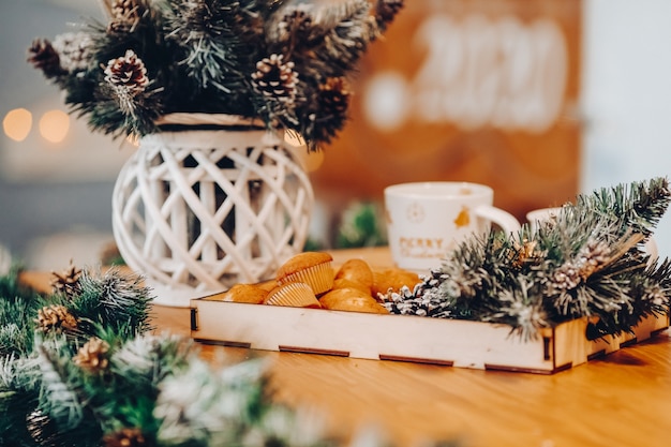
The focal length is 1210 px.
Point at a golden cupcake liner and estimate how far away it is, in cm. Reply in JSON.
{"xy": [293, 296], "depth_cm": 91.4}
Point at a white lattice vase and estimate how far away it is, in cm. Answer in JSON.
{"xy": [209, 207], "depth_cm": 101.5}
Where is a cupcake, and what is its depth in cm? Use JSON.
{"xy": [351, 301], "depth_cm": 91.3}
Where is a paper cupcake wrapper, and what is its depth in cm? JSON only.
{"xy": [314, 278], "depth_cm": 95.1}
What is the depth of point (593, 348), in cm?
88.3
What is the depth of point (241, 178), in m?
1.01
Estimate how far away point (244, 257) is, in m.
1.03
